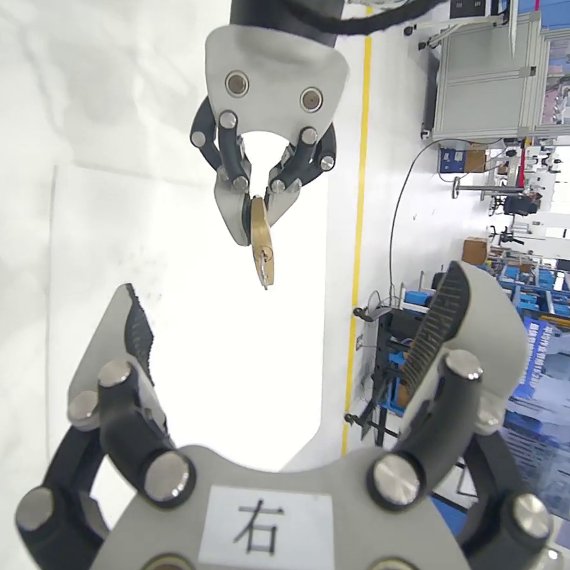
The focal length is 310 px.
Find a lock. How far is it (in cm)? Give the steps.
Pixel: (261, 241)
Endpoints: (255, 198), (267, 287)
Size in pixels = sqrt((267 - 255)^2 + (287 - 198)^2) = 90 px
Physical size: about 5.6 cm
Distance = focal length * physical size / size in pixels = 310 * 5.6 / 90 = 19.3 cm
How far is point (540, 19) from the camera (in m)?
2.264
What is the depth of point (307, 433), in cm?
66.2
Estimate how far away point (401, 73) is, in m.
2.491
